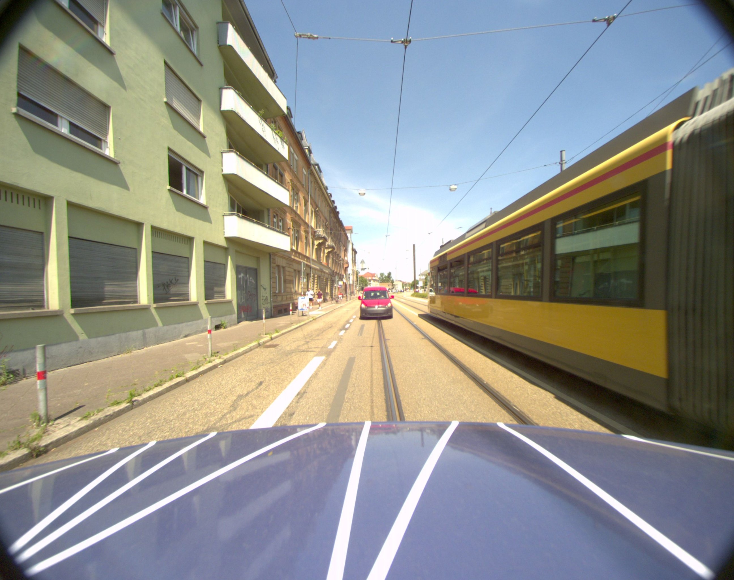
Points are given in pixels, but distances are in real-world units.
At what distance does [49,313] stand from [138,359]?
1996 mm

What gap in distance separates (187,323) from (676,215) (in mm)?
12389

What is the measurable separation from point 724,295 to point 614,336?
0.85 meters

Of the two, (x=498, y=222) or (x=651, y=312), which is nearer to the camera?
(x=651, y=312)

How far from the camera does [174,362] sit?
625 centimetres

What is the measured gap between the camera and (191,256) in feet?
30.3

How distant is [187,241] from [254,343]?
4.50 meters

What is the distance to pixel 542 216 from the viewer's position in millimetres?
4079

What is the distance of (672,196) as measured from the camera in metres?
3.36

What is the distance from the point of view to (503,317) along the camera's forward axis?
209 inches

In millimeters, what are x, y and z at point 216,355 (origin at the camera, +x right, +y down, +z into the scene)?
(-4070, 1675, 6909)

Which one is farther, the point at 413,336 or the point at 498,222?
the point at 413,336

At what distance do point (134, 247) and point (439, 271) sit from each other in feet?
36.2

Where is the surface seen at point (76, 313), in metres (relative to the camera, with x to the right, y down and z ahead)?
(-6.55, 0.46, 5.77)

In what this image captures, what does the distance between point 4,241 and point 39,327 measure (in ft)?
5.42

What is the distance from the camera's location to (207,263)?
10.3 meters

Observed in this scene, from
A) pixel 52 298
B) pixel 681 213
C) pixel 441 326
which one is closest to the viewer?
pixel 681 213

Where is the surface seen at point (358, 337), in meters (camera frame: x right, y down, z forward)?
(-0.36, 1.61, 9.40)

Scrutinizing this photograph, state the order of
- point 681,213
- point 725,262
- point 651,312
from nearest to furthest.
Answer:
point 725,262 < point 651,312 < point 681,213

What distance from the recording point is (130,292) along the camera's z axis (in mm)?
7070

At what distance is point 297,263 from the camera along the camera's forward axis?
21666 millimetres

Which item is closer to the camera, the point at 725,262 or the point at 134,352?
the point at 725,262

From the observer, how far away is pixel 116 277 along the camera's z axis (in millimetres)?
6730
